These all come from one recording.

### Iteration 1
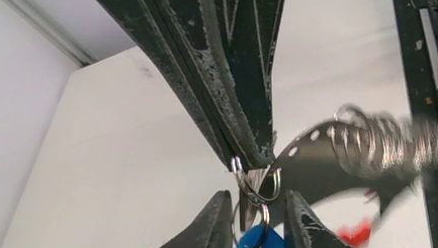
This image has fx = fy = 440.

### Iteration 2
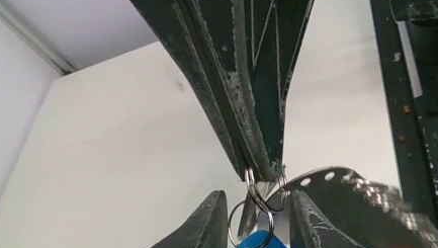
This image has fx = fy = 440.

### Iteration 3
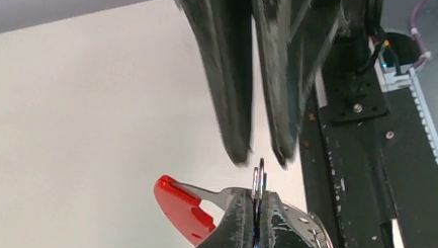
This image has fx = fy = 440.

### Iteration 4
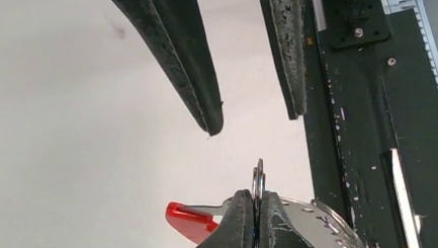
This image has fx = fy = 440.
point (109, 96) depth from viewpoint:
22.9 in
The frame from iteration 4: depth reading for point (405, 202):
16.5 in
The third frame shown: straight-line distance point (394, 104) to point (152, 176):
12.6 in
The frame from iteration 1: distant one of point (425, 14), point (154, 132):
point (154, 132)
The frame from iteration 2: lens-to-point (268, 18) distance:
5.2 in
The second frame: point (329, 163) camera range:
20.2 in
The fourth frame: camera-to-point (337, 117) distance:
18.8 in
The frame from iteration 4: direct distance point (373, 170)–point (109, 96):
13.5 in
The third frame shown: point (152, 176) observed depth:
22.5 in
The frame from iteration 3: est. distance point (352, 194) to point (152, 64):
15.1 in
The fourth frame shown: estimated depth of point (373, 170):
17.4 in
